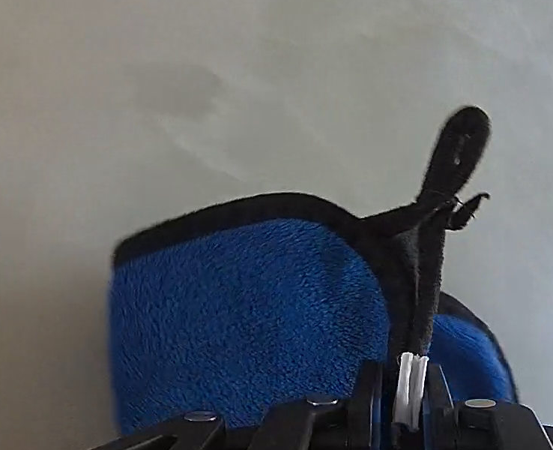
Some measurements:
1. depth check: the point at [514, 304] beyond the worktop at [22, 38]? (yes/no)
yes
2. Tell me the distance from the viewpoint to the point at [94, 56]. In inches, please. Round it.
about 9 in
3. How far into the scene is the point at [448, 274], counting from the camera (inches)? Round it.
about 10 in
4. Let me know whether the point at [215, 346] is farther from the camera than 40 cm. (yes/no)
no
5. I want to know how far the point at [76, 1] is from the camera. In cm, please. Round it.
about 23 cm
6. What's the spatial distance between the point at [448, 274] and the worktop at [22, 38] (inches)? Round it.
about 9 in
